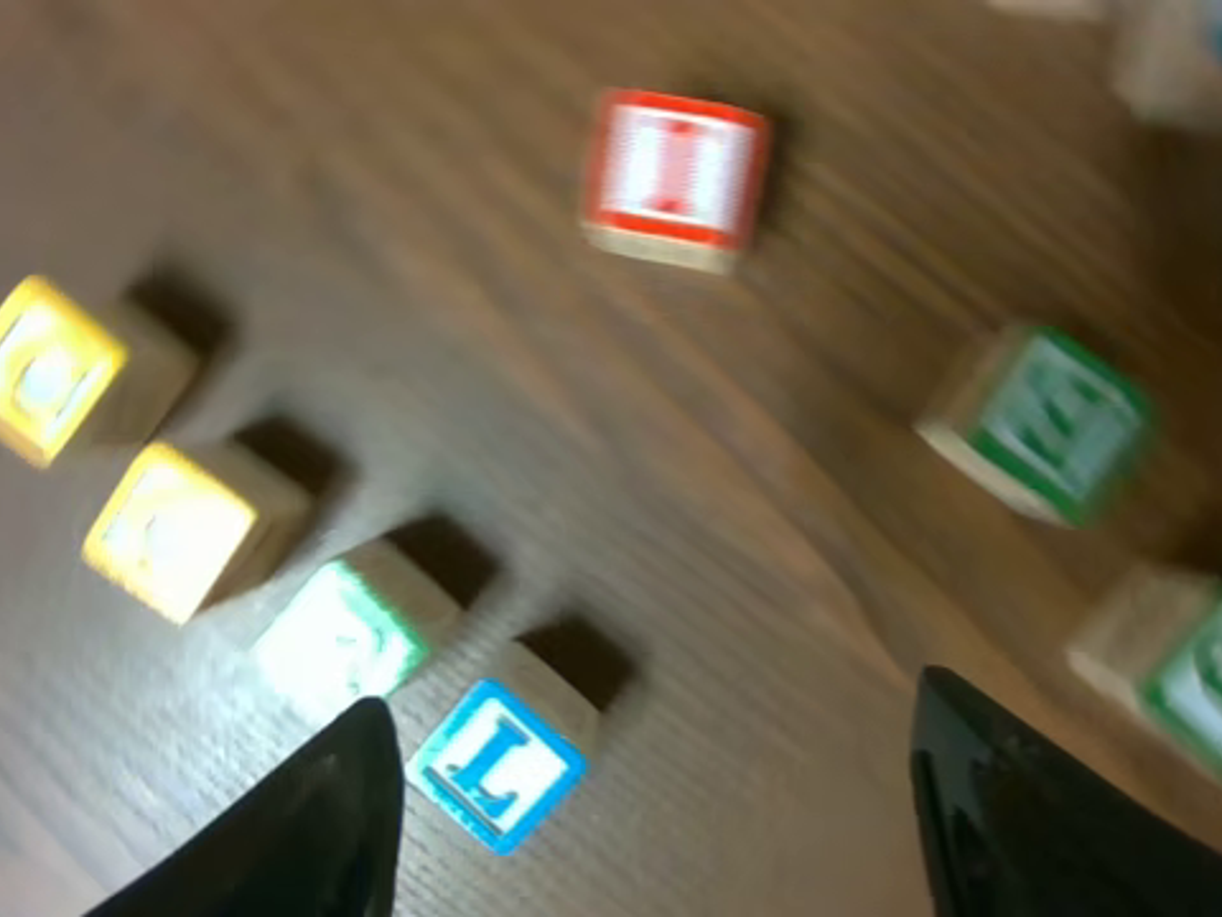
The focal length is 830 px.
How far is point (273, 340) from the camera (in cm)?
20.9
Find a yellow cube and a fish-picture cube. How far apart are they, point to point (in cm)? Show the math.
Yellow cube: pixel (202, 518), depth ≈ 18.1 cm
Fish-picture cube: pixel (678, 154), depth ≈ 17.3 cm
Offset across the image ≈ 13.0 cm
Depth offset = 18.1 − 17.3 = 0.8 cm
Straight-line distance = √(offset across the image² + depth offset²) = √(13.0² + 0.8²) = 13.0 cm
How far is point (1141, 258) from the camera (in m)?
0.198
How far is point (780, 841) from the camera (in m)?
0.209
